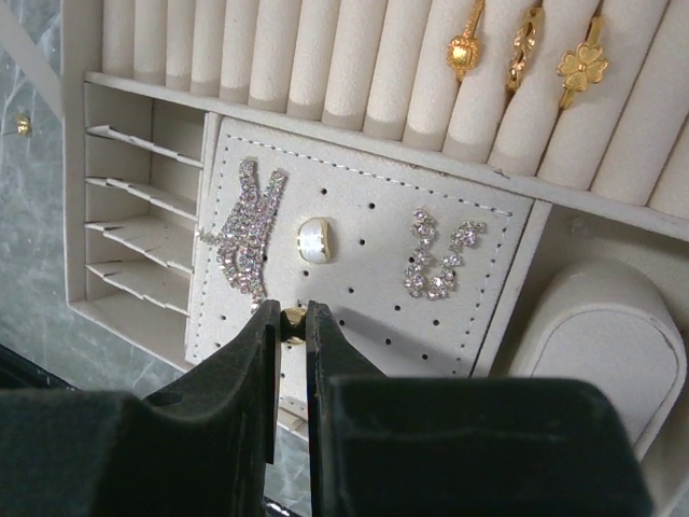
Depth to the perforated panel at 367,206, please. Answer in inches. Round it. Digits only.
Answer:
6
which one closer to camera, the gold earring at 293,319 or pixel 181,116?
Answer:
gold earring at 293,319
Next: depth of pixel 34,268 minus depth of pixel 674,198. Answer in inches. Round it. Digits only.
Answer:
9
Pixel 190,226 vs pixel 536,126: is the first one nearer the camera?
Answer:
no
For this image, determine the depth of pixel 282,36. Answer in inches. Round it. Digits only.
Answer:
6
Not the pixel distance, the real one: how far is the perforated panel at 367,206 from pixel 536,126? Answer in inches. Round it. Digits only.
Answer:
2
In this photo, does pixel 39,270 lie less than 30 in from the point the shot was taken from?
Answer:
yes
